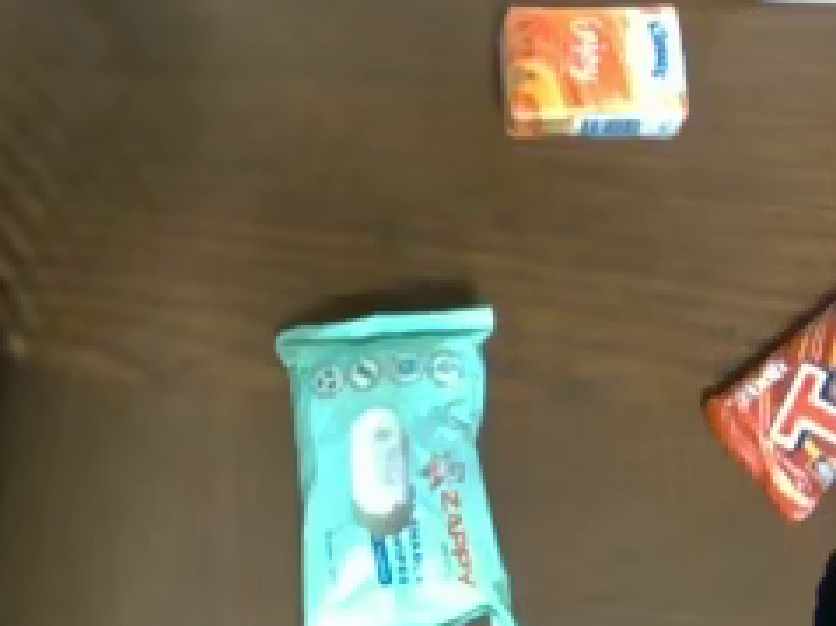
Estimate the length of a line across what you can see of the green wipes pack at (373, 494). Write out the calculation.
Physical size: about 6.4 cm
Endpoints: (303, 500), (481, 486)
Size in pixels = sqrt((481 - 303)^2 + (500 - 486)^2) = 179 px
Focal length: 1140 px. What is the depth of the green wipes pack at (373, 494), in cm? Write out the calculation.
Distance from the camera = focal length * physical size / size in pixels = 1140 * 6.4 / 179 = 40.8 cm
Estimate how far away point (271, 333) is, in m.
0.47
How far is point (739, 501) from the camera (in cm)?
43.1
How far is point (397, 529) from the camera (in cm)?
39.9
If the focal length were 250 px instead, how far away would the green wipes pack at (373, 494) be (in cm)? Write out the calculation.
Distance from the camera = focal length * physical size / size in pixels = 250 * 6.4 / 179 = 8.9 cm
